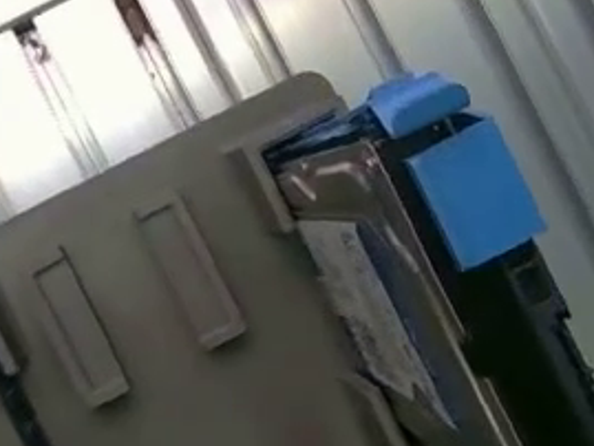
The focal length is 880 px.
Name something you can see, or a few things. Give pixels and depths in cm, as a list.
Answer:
- tray [100,376]: 31.3 cm
- disk [444,308]: 19.5 cm

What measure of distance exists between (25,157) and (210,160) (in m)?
0.071

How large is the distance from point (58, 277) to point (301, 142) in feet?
0.341

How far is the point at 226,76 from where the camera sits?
338mm

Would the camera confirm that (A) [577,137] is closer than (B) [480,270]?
No

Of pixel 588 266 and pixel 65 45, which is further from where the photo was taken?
pixel 588 266

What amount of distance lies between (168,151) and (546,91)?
0.492ft

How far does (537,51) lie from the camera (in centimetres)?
36.0

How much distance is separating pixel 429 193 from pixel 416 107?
0.70 inches

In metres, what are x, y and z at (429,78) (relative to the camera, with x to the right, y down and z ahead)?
(0.027, -0.030, 0.188)

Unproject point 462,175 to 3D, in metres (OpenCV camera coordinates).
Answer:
(0.033, -0.010, 0.187)

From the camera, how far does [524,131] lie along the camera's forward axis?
0.361 meters

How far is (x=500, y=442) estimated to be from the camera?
0.671ft

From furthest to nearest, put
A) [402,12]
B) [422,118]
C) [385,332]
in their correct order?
[402,12] → [385,332] → [422,118]

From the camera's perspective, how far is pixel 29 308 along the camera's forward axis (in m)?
0.313

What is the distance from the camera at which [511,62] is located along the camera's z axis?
1.181 ft

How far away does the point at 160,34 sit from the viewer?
1.088 ft

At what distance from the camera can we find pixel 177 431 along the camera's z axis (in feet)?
1.072
